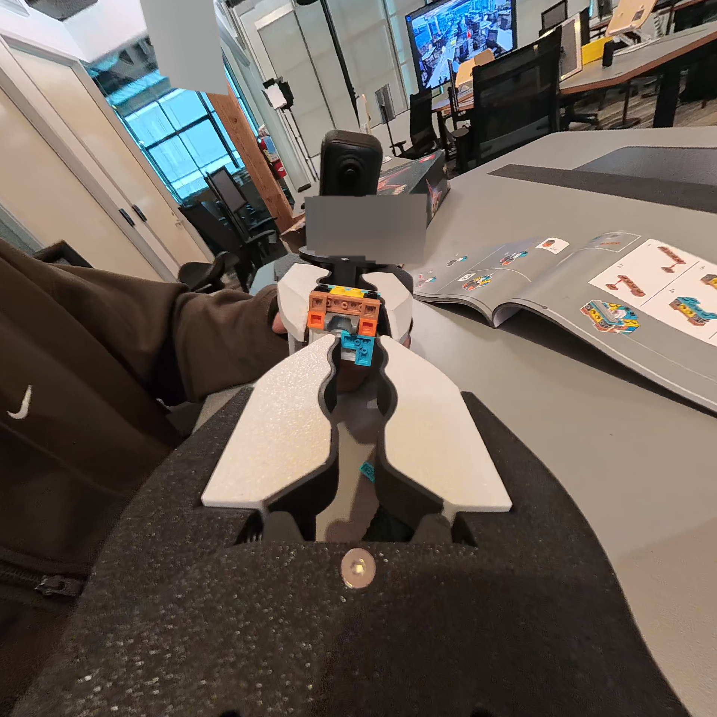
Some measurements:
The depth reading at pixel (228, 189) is 2.43 metres.
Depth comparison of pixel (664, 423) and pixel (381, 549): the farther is pixel (664, 423).
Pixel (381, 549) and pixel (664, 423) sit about 0.21 metres from each other.
